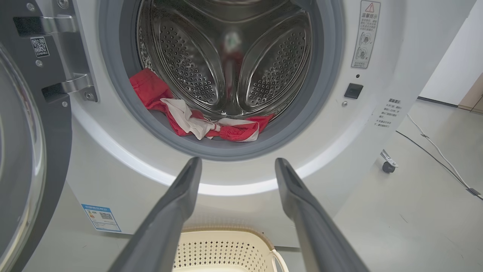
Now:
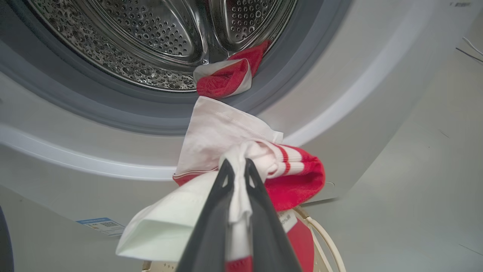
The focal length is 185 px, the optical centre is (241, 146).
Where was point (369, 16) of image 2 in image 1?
[316, 116]
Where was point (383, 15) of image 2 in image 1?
[324, 118]
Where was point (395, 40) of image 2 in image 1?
[330, 132]
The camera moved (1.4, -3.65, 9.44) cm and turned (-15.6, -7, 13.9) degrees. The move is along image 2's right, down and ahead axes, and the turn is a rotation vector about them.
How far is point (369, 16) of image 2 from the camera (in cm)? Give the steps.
Match in image 1: (316, 116)
Lens distortion: too large to triangulate
Depth by eye ≈ 17.1 cm
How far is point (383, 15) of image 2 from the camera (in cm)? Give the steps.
Match in image 1: (324, 118)
Lens distortion: too large to triangulate
Depth by eye ≈ 16.8 cm
